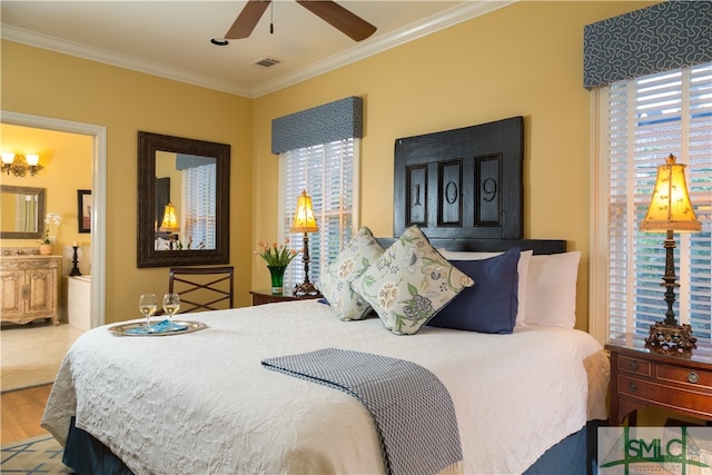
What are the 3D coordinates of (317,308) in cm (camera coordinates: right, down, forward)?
(-24, 45, 305)

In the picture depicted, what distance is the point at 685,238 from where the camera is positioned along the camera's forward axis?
240 cm

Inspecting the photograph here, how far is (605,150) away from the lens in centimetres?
269

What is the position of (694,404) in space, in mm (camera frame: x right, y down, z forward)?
(1354, 667, 1953)

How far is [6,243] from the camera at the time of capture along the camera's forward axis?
258 inches

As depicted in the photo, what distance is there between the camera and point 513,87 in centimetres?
311

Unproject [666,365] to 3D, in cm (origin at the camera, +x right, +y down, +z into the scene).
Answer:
(129, 53, 203)

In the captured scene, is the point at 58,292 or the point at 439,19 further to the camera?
the point at 58,292

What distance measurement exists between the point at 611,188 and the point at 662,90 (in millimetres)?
541

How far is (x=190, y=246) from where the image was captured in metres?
4.80

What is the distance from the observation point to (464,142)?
10.7ft

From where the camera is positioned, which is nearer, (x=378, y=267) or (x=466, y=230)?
(x=378, y=267)

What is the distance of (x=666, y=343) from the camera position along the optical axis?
2.16 metres

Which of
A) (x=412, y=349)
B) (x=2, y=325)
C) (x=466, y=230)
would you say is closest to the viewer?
(x=412, y=349)

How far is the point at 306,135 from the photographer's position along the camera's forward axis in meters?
4.49

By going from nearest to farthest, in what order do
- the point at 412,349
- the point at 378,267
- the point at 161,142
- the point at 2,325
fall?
the point at 412,349 < the point at 378,267 < the point at 161,142 < the point at 2,325

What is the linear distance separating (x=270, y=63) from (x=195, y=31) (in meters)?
0.83

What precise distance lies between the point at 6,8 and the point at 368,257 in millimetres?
3088

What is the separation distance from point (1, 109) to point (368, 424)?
12.8ft

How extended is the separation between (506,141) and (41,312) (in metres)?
6.38

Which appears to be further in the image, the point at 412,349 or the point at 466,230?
the point at 466,230

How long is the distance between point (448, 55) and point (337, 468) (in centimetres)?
300

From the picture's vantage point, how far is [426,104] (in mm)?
3600
